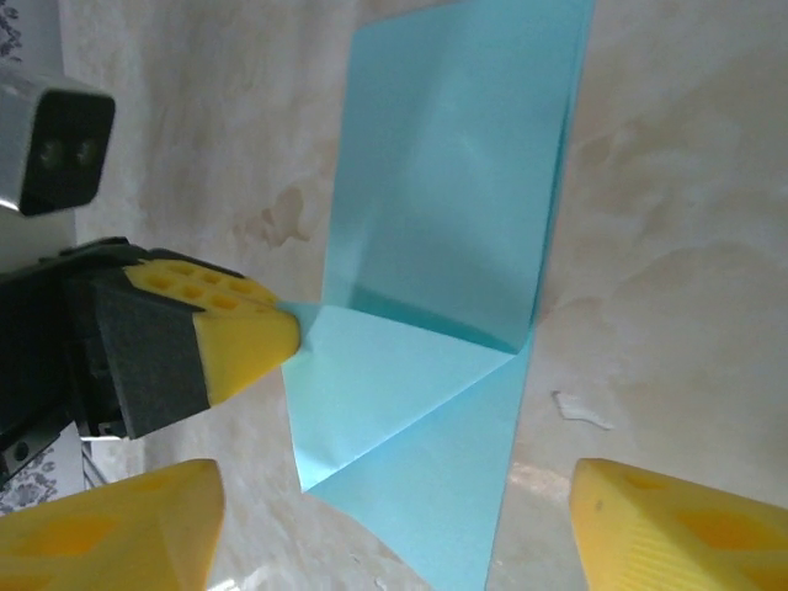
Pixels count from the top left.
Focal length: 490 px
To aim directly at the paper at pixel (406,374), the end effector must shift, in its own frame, down.
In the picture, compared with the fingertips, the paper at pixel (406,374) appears higher.
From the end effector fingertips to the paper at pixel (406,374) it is 82 mm.
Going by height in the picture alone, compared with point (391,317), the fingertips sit lower.
